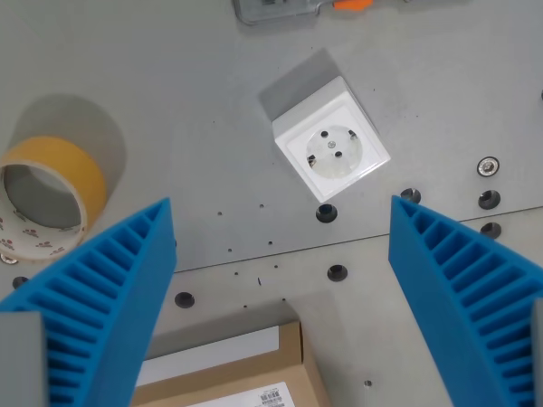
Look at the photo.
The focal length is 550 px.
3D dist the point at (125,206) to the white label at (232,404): 19.2 centimeters.
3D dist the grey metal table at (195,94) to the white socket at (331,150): 11.2 centimeters.
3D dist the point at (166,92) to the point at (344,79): 13.5 centimeters.
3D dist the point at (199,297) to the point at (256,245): 7.5 centimeters.
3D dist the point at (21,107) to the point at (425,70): 30.7 centimeters.
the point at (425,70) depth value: 41.2 centimeters.
